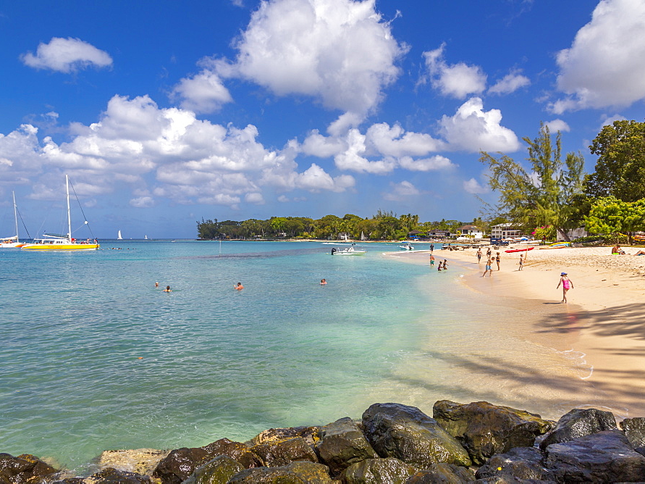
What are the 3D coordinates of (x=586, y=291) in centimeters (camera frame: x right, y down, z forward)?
(1311, 248, 1977)

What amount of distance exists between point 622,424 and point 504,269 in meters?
33.6

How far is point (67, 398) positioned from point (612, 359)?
12.9 metres

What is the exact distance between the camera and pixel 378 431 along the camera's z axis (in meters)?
5.76

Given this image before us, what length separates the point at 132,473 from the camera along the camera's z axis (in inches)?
216

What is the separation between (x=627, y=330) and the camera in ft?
39.8

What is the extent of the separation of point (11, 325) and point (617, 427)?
1966cm

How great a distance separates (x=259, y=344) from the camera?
12609 millimetres

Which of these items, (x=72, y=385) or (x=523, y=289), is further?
(x=523, y=289)

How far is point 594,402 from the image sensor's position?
7.51m

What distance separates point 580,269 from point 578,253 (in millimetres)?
12461

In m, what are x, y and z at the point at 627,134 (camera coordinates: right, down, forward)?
(37.90, -13.37, 49.74)

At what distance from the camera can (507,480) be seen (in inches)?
173

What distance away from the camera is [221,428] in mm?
7090

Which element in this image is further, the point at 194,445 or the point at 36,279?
the point at 36,279

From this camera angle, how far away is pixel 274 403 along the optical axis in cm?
814

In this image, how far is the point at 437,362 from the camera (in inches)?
409

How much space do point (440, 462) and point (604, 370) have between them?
6375 millimetres

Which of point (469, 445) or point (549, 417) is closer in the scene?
point (469, 445)

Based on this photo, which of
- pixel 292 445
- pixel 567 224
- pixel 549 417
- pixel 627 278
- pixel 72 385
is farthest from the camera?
pixel 567 224

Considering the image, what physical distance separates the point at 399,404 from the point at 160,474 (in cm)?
376

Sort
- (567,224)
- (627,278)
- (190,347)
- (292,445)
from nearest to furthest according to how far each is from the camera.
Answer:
(292,445) < (190,347) < (627,278) < (567,224)

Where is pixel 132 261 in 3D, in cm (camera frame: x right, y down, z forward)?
(-2877, 303, 5743)
